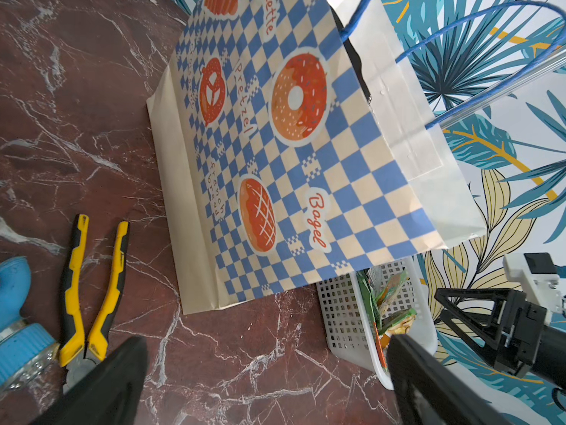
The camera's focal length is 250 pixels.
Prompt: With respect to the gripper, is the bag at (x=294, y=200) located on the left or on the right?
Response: Right, I think.

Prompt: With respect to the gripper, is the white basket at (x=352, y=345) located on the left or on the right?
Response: Right, I think.

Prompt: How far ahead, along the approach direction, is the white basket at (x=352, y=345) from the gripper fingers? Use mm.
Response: I'd say 192mm.

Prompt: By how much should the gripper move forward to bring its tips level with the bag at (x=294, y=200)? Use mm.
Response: Still 77mm.

